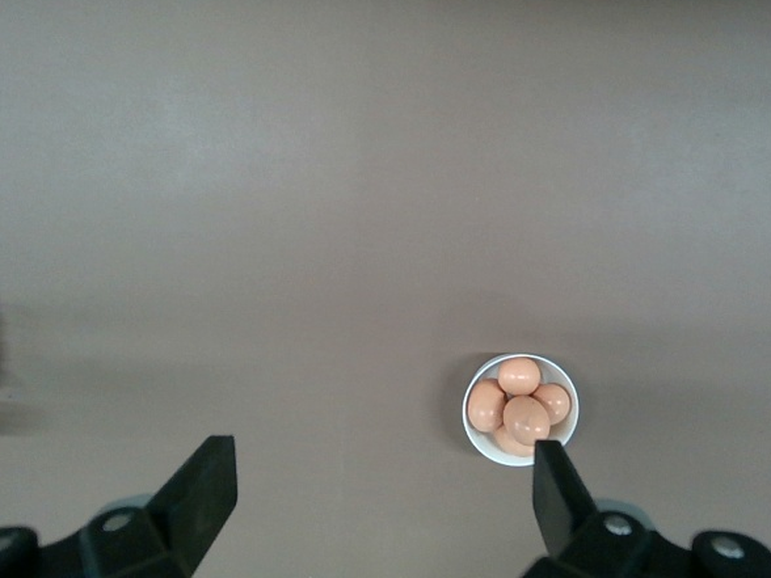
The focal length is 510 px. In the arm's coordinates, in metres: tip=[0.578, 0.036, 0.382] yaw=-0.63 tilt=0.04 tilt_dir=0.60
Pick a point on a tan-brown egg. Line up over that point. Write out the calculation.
Tan-brown egg: at (552, 395)
Going straight down, the gripper lands at: (404, 294)
Gap right in the image ≈ 0.149 m
Gap up in the image ≈ -0.101 m
Image right, in the arm's axes = (cos(yaw), sin(yaw)) = (cos(-0.63), sin(-0.63)) = (0.808, -0.589)
Image up, in the arm's axes = (-sin(yaw), cos(yaw)) = (0.589, 0.808)
Move = gap right * image right + gap up * image up = 0.149 * (0.808, -0.589) + (-0.101) * (0.589, 0.808) = (0.061, -0.169) m
Target = tip + move = (0.578, 0.036) + (0.061, -0.169) = (0.639, -0.133) m
Length of the move = sqrt(0.061^2 + (-0.169)^2) = 0.180 m
Lined up before moving (within 0.02 m)? 0.180 >= 0.02, so no
